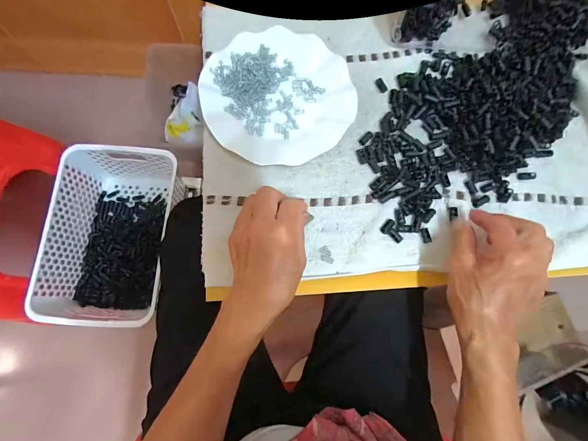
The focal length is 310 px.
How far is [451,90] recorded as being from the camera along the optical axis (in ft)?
1.30

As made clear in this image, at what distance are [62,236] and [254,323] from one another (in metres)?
0.48

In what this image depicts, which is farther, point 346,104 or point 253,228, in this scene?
point 346,104

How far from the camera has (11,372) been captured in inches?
46.22

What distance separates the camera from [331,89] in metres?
0.39

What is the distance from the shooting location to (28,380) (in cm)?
119.6

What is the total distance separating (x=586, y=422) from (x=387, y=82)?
66.2cm

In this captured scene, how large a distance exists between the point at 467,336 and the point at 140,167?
60.9 centimetres

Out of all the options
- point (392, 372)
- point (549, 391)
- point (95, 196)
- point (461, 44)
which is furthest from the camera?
point (95, 196)

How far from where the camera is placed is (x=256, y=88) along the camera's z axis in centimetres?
39.0

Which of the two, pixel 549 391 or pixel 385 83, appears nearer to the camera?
pixel 385 83

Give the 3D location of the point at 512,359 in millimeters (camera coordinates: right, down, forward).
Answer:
(198, 126, 279)

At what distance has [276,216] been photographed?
299 mm

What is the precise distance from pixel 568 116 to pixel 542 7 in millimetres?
153

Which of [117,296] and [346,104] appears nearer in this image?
[346,104]

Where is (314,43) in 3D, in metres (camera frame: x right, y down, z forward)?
(0.026, -0.227, 0.394)

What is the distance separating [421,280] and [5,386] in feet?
5.19

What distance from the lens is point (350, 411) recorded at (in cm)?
36.1

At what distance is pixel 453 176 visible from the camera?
1.246 ft

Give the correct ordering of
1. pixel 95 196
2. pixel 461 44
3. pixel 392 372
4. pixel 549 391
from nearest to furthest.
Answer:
1. pixel 392 372
2. pixel 461 44
3. pixel 549 391
4. pixel 95 196

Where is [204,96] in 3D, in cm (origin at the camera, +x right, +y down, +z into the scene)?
(-10.8, -14.9, 36.8)

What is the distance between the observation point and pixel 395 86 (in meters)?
0.40

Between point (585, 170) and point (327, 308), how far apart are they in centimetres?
38.0
